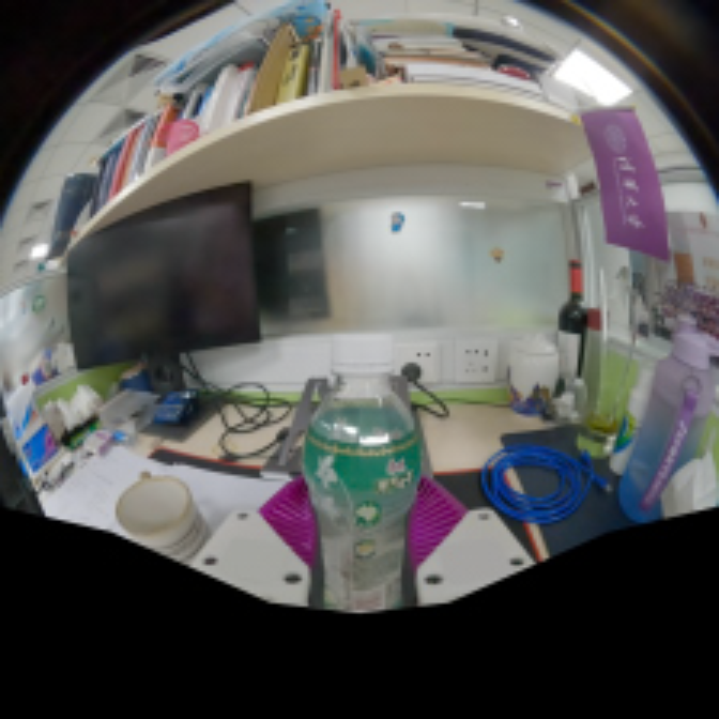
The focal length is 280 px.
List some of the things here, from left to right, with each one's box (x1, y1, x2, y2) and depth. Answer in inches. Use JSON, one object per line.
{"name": "black monitor", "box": [67, 183, 260, 395], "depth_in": 17.4}
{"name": "black cable", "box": [183, 353, 295, 462], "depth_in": 21.9}
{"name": "blue cable coil", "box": [481, 446, 613, 523], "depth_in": 10.0}
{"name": "dark wine bottle", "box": [559, 260, 587, 379], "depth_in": 15.4}

